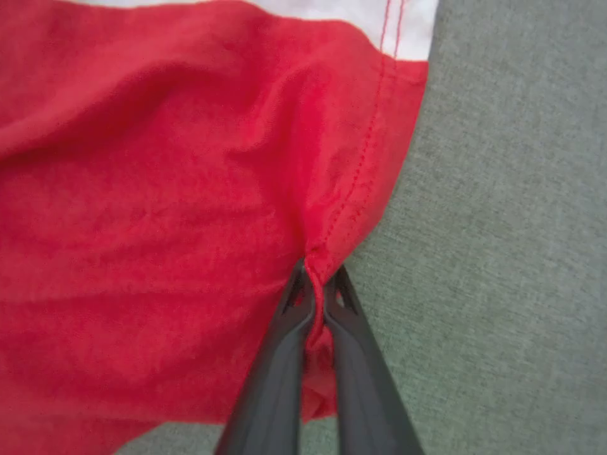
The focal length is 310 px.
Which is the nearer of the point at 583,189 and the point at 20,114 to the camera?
the point at 20,114

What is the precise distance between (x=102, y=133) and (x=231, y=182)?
4.2cm

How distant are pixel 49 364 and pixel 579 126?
21.1 centimetres

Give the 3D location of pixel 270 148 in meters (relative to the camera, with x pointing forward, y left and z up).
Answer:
(0.100, 0.010, 0.025)

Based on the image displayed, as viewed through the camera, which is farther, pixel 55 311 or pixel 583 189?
pixel 583 189

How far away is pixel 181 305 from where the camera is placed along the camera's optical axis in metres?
0.096

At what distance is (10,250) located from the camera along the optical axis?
96 mm

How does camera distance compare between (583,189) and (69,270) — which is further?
(583,189)

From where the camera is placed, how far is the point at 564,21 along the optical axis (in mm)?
128

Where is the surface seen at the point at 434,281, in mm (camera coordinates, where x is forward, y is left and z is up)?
(108, -46, -19)

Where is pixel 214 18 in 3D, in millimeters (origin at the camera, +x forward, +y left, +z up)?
(99, 28, 66)

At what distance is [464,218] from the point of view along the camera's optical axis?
11.1 centimetres

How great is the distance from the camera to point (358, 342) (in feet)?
0.224

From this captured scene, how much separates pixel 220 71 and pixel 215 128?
1.8 cm

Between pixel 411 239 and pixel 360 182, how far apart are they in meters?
0.030

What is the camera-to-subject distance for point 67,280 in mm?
95

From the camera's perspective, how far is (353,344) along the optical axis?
0.069 meters

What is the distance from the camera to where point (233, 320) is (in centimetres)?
9.6

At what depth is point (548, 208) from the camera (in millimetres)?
117

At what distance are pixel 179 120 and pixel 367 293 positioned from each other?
83mm
